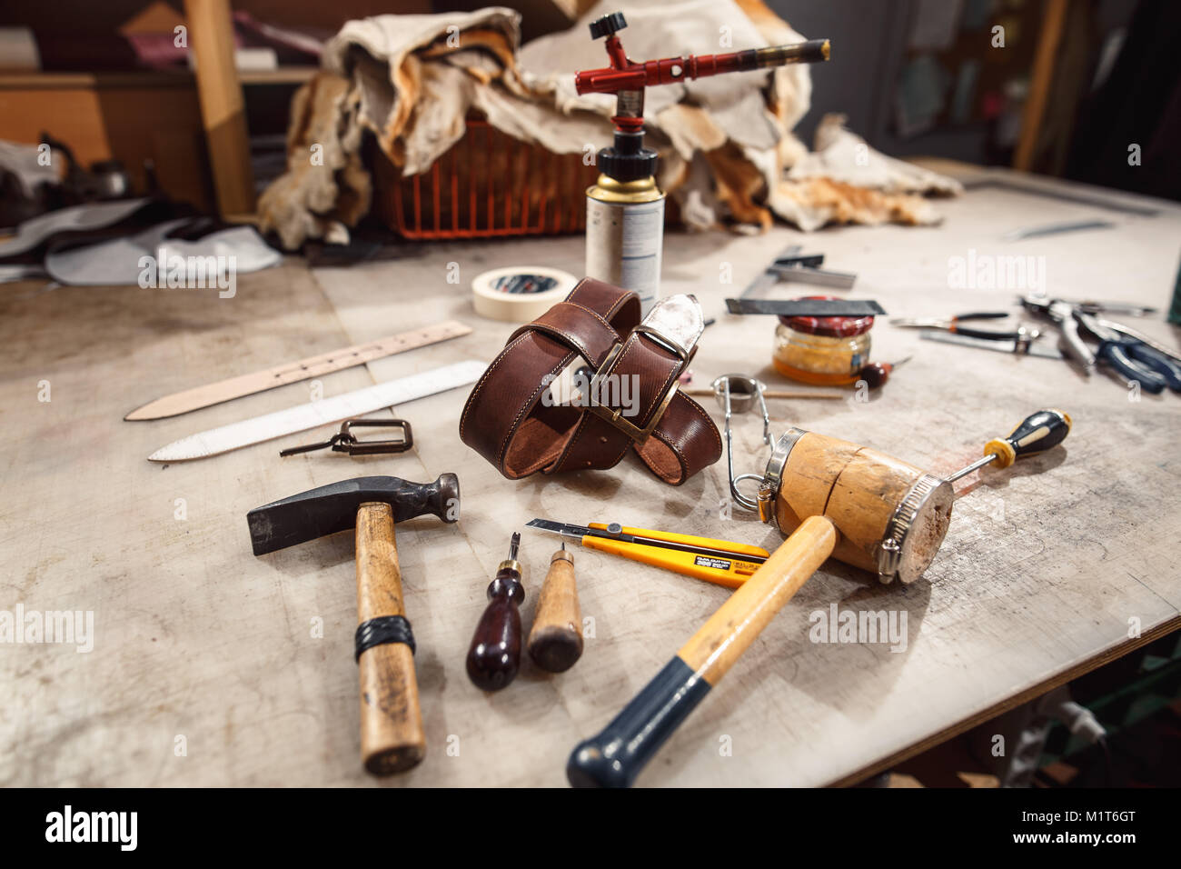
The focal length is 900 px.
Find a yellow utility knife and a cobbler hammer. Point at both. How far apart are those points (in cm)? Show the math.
Yellow utility knife: at (668, 550), depth ≈ 57.2 cm
Cobbler hammer: at (373, 594), depth ≈ 49.1 cm
Offset across the image ≈ 16.8 cm
Depth offset = 57.2 − 49.1 = 8.1 cm
Straight-line distance = √(offset across the image² + depth offset²) = √(16.8² + 8.1²) = 18.7 cm
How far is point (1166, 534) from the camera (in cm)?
61.0
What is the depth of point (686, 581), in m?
0.559
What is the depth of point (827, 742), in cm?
45.8
